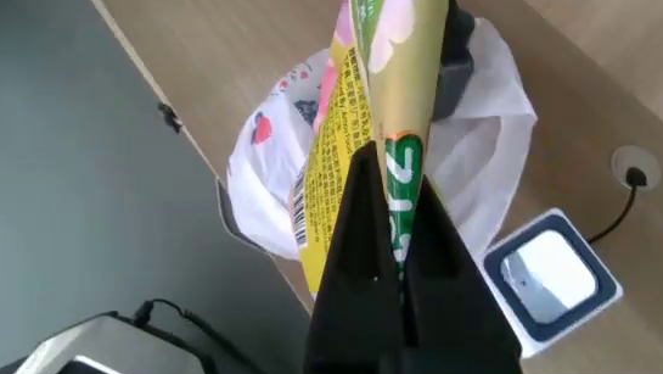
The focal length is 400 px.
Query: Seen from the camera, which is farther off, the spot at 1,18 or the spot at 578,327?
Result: the spot at 1,18
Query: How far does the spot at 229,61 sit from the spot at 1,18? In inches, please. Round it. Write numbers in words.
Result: fifty-two inches
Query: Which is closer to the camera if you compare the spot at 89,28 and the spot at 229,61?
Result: the spot at 229,61
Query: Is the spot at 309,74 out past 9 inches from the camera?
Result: yep
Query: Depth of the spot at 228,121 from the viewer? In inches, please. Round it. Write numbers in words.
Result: eighteen inches
